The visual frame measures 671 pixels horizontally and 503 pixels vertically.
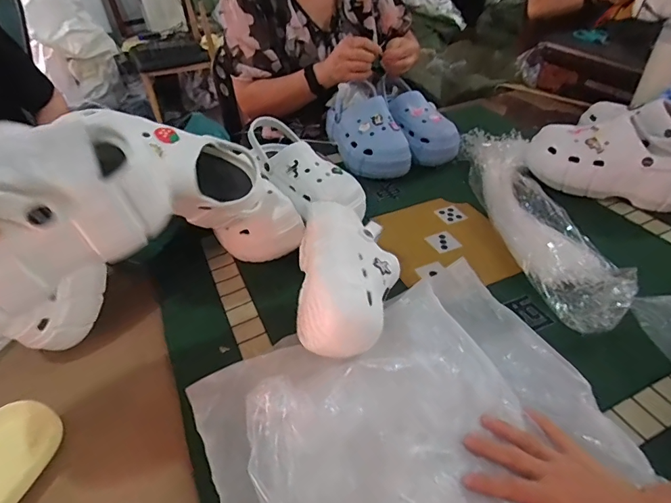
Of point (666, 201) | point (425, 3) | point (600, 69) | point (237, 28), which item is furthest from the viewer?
point (425, 3)

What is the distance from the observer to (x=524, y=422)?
42.1 cm

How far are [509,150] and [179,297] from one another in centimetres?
66.2

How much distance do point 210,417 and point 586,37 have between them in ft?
4.771

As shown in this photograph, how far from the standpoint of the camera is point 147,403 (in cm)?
54.5

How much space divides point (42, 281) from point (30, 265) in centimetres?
1.9

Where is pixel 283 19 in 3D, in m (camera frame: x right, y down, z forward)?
(-0.121, -0.544, 0.982)

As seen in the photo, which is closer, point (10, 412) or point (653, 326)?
point (10, 412)

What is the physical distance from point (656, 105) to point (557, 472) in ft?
2.579

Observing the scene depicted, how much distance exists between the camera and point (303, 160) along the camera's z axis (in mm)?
679

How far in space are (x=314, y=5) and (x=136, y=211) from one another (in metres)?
0.879

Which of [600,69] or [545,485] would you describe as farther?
[600,69]

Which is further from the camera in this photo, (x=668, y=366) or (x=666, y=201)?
(x=666, y=201)

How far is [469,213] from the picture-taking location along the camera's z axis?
741 mm

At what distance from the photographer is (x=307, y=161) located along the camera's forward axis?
0.682 m

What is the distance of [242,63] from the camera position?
99.8cm

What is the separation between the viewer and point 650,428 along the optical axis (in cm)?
43.2

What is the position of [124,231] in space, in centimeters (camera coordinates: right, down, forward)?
(-17.1, -1.6, 33.9)

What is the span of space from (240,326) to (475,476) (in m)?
0.324

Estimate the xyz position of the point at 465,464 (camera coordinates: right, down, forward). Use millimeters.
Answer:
(121, 200, 393)

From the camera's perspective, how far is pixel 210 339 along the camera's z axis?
544mm

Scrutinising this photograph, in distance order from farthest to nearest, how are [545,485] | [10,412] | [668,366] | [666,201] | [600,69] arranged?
[600,69] → [666,201] → [668,366] → [10,412] → [545,485]

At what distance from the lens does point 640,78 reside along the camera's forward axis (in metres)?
1.048
